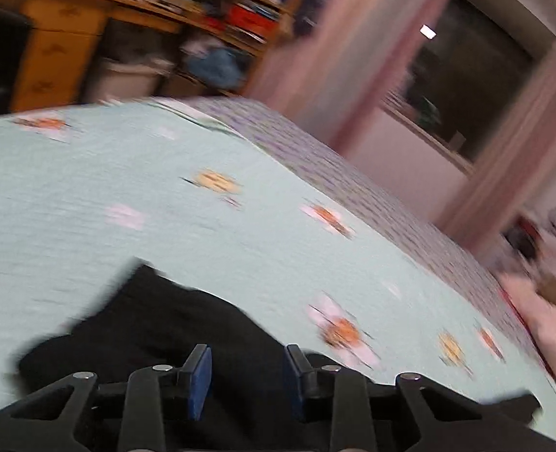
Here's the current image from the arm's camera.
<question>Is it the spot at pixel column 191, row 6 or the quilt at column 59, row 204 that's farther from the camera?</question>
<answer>the spot at pixel column 191, row 6</answer>
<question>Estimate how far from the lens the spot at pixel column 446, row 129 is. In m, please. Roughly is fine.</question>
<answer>2.6m</answer>
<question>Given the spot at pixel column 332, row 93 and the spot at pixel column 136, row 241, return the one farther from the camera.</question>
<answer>the spot at pixel column 332, row 93</answer>
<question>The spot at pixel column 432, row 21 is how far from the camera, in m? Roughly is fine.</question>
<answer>2.0m</answer>
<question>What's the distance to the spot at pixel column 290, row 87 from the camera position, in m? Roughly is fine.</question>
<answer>2.3m</answer>
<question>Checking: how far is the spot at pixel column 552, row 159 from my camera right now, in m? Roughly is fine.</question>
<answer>2.1m</answer>
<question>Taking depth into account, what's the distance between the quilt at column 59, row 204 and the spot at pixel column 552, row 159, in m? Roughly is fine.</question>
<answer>2.9m</answer>
